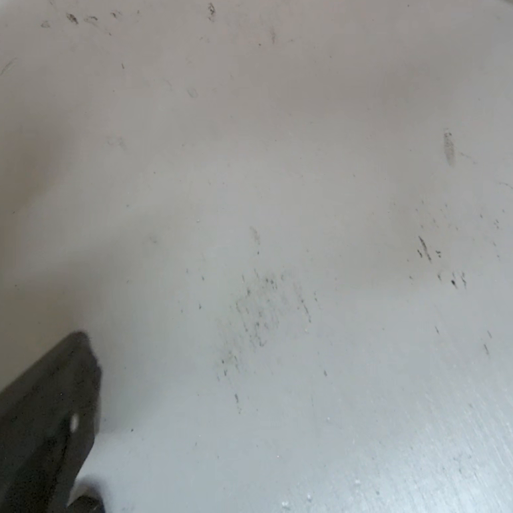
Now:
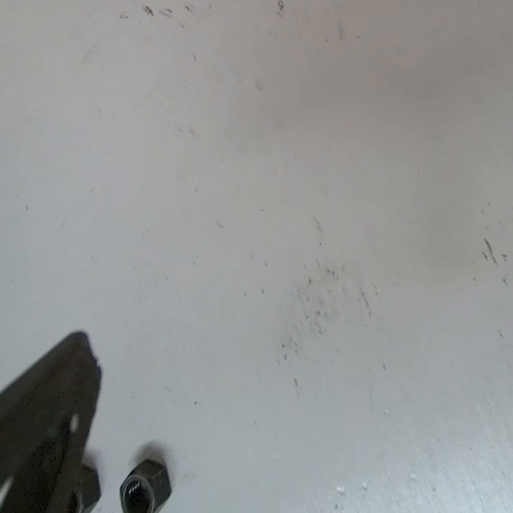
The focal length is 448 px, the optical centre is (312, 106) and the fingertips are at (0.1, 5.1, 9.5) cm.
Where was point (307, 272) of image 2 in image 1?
[245, 283]
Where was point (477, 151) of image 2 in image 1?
[410, 151]
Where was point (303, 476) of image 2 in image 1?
[246, 495]
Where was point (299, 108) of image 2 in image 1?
[234, 115]
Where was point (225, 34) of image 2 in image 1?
[155, 41]
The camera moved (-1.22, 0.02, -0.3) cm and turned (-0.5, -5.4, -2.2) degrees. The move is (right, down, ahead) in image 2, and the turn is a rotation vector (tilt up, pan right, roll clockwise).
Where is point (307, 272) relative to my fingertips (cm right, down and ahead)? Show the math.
In image 1: (245, 283)
Lens distortion: small
With the camera's turn undone = (245, 283) rotated by (0.5, 5.4, 2.2) degrees = (281, 275)
Parallax in x = 281 − 307 = -26 px
Pixels from centre = 281 − 312 = -31 px
Depth = (focal length × move right − pixels from centre × move ahead) ÷ parallax = (448 × (-1.22) − (-31) × (-0.3)) ÷ (-26) = (-546.56 − 9.3) ÷ (-26) = -555.86 ÷ (-26) = 21.4 cm
Right of the camera ≈ -0.3 cm
Down from the camera ≈ 7.4 cm
From the fingertips = (right, down, depth) − fingertips = (-0.3, 7.4, 21.4) − (0.1, 5.1, 9.5) = (-0.4, 2.3, 11.9) cm
Is that point where the fingertips would close? no
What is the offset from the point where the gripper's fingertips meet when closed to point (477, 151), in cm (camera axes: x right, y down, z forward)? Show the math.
In image 1: (410, 151)
Lens distortion: small
With the camera's turn undone = (410, 151) rotated by (0.5, 5.4, 2.2) degrees = (453, 153)
Parallax in x = 453 − 477 = -24 px
Pixels from centre = 453 − 312 = 141 px
Depth = (focal length × move right − pixels from centre × move ahead) ÷ parallax = (448 × (-1.22) − 141 × (-0.3)) ÷ (-24) = (-546.56 − (-42.3)) ÷ (-24) = -504.26 ÷ (-24) = 21.0 cm
Right of the camera = (x − centre x) × depth ÷ focal length = (477 − 312) × 21.0 ÷ 448 = 7.7 cm
Down from the camera = (y − centre y) × depth ÷ focal length = (151 − 106) × 21.0 ÷ 448 = 2.1 cm
From the fingertips = (right, down, depth) − fingertips = (7.7, 2.1, 21.0) − (0.1, 5.1, 9.5) = (7.6, -3.0, 11.5) cm
Is that point where the fingertips would close? no
